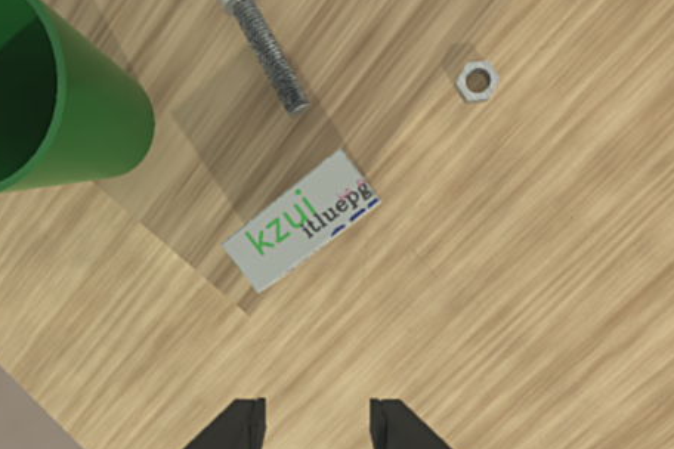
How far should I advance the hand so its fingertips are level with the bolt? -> To be level with the bolt, the gripper must still advance 11.4 centimetres.
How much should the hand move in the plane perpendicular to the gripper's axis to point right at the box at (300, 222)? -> The in-plane displacement between the gripper axis and the box amounts to 0.7 centimetres to the left and 4.5 centimetres up.
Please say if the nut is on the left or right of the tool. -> With the gripper as reference, the nut sits to the right.
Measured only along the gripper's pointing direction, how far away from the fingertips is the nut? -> Along the gripper's pointing direction, the nut lies ahead of the fingertips by 10.8 centimetres.
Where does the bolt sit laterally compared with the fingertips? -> The side-to-side move that centers the gripper on the bolt is 2.3 centimetres to the left.
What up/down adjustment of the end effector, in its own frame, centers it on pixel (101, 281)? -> Viewed through the wrist-mounted camera, pixel (101, 281) is displaced vertically from the gripper's boresight by 1.1 centimetres up.
